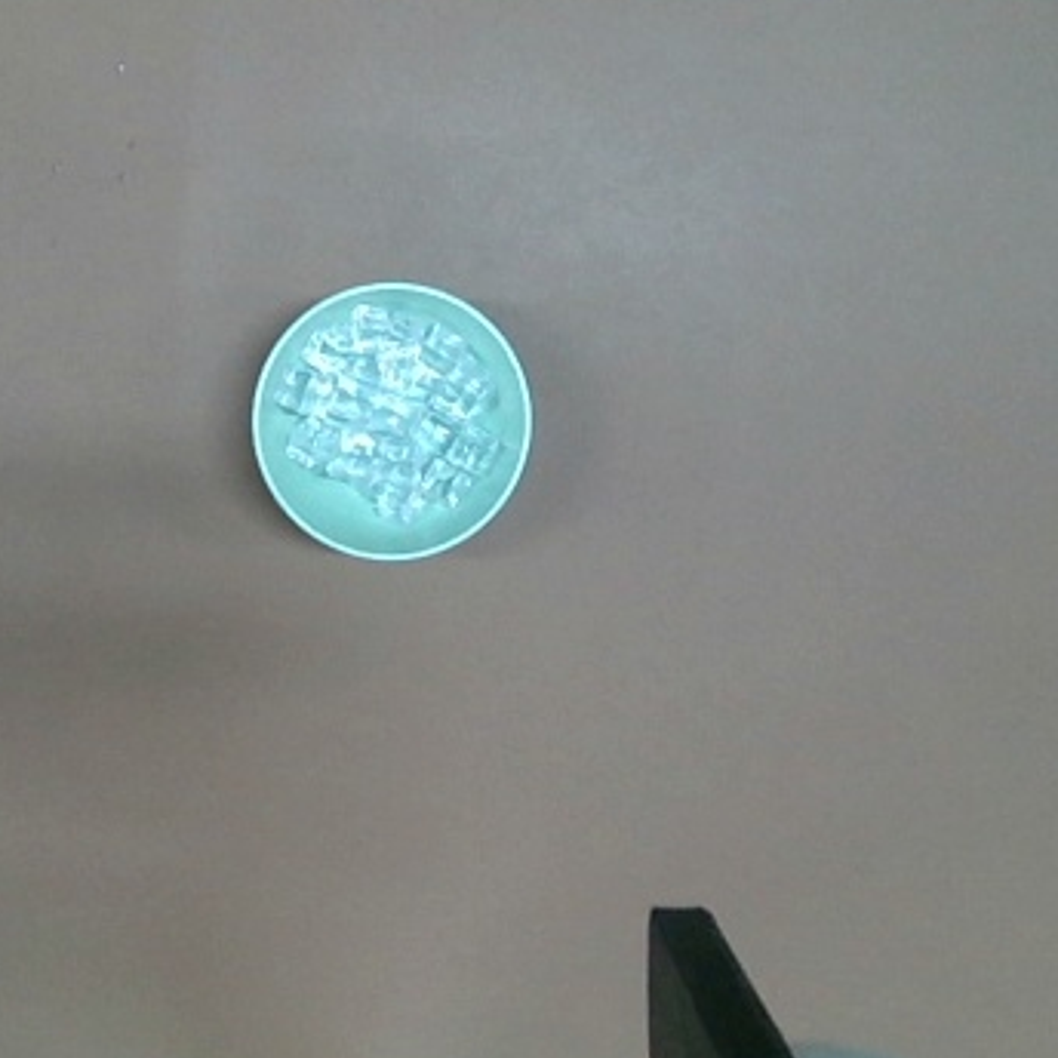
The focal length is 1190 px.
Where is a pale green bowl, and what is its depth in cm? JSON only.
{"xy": [327, 509], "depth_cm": 59.8}
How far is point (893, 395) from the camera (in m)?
0.629
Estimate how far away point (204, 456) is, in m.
0.625
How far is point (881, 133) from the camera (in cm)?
60.5
